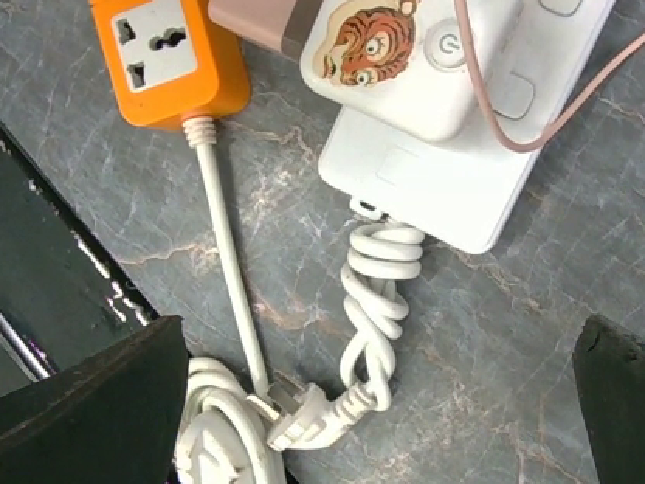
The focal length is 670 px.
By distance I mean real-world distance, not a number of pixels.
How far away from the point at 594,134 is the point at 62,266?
0.261 metres

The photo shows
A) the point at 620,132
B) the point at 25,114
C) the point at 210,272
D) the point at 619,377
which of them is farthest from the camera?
the point at 25,114

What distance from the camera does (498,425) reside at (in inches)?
11.46

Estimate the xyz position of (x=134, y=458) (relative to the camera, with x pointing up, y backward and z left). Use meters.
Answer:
(-0.037, -0.118, 0.032)

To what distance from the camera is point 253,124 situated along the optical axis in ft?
1.027

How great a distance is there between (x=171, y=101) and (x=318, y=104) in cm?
6.3

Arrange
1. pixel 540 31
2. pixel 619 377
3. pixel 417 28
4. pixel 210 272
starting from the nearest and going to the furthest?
pixel 619 377 < pixel 417 28 < pixel 540 31 < pixel 210 272

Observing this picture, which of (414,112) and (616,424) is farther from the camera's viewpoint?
(414,112)

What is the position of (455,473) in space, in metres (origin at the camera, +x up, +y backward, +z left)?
(-0.106, -0.299, -0.061)

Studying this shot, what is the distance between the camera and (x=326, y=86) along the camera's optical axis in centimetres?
21.0

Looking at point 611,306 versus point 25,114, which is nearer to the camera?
point 611,306

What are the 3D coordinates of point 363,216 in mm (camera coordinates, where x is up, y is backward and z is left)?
(11, -300, -19)

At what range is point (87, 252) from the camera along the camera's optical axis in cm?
34.4

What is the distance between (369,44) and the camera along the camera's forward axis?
204 mm

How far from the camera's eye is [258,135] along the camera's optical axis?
31.3 cm

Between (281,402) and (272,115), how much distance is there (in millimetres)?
128

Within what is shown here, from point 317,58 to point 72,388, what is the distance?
13.7 cm

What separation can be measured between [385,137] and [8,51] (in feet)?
0.674

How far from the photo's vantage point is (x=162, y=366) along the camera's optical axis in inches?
5.22

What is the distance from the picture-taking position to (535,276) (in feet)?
0.920

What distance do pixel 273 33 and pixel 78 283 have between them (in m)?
0.181

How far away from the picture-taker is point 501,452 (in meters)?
0.291
